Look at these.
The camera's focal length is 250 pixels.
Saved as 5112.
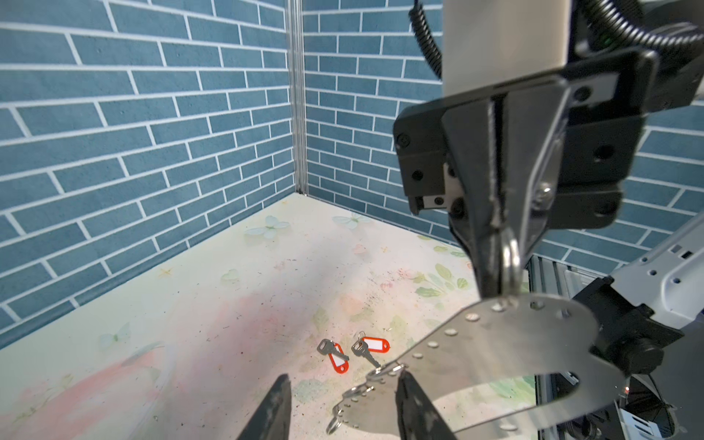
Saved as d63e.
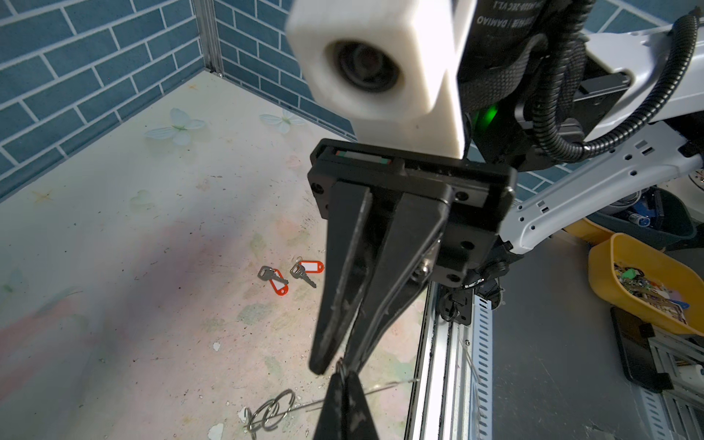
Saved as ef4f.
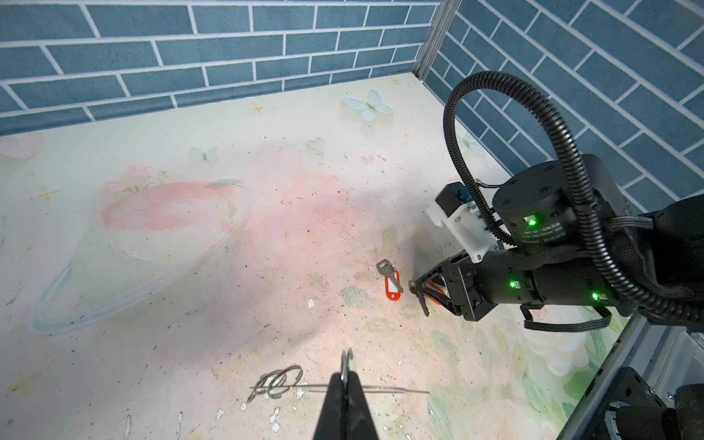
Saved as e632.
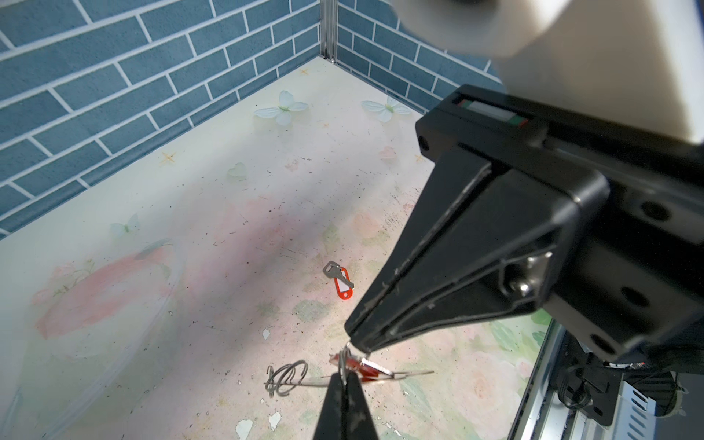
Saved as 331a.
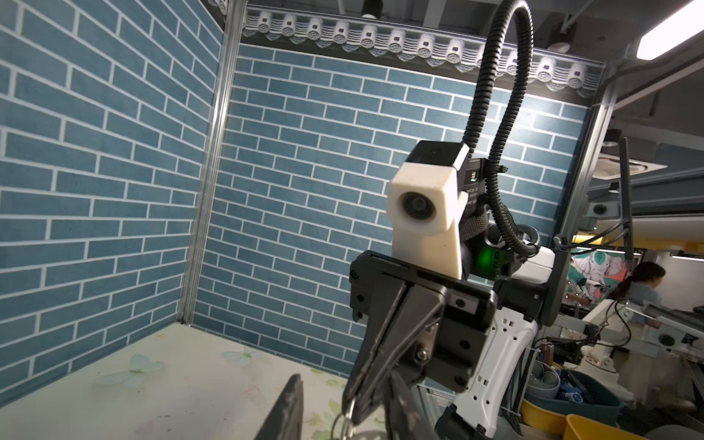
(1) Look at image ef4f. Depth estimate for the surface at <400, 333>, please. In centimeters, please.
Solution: Roughly 34.0 cm from the viewpoint.
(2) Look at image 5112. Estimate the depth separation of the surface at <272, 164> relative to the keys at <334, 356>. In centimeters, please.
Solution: Estimated 37.9 cm.
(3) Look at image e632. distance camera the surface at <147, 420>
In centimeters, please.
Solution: Maybe 28.6 cm.
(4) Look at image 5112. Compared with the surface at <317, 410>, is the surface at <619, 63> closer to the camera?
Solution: Yes.
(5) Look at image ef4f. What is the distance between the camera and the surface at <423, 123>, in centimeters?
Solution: Approximately 58.5 cm.
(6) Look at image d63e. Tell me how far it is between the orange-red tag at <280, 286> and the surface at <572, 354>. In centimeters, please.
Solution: About 60.4 cm.
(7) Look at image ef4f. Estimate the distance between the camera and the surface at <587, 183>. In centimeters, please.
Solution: 14.3 cm from the camera.
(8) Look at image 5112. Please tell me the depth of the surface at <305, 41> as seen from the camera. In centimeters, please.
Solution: Roughly 68.2 cm.
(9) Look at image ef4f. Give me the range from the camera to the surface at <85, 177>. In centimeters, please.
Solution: Roughly 34.4 cm.
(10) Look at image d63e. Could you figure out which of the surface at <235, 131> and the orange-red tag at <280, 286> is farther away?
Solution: The surface at <235, 131> is further.
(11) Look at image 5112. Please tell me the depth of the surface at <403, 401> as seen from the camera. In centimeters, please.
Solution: Depth: 8.1 cm.
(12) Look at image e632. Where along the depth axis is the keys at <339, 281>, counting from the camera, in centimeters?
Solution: Somewhere near 37.5 cm.
